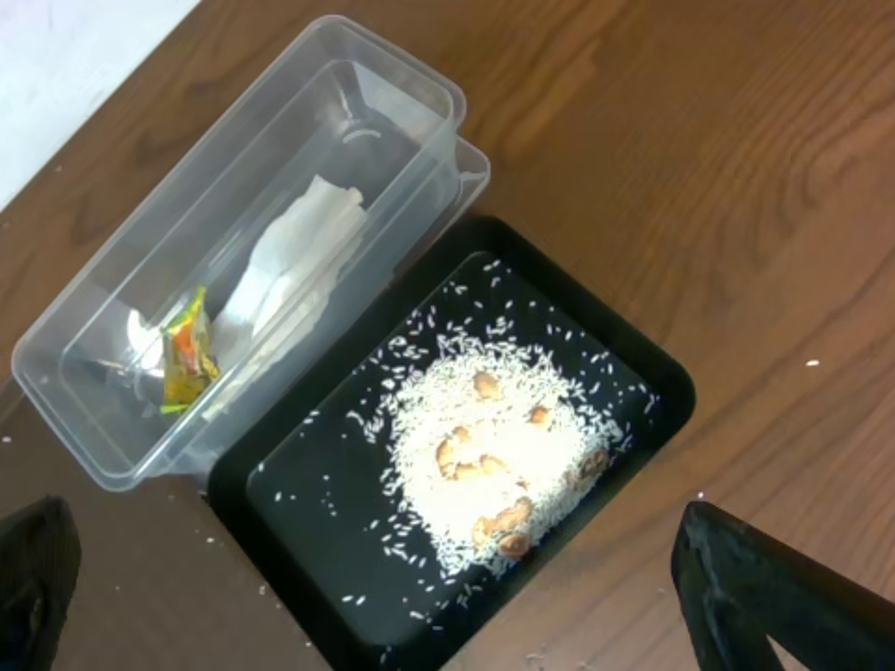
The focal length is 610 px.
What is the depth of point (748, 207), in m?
0.402
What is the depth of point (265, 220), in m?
0.468
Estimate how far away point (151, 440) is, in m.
0.439
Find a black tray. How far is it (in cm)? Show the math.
Location: (295, 496)
Edges: (287, 606), (594, 299)
Apparent span = √((594 − 287)² + (606 − 299)²) = 434 px
Physical span ≈ 28.6 cm
Distance = focal length × physical span ÷ apparent span = 610 × 28.6 ÷ 434 = 40.2 cm
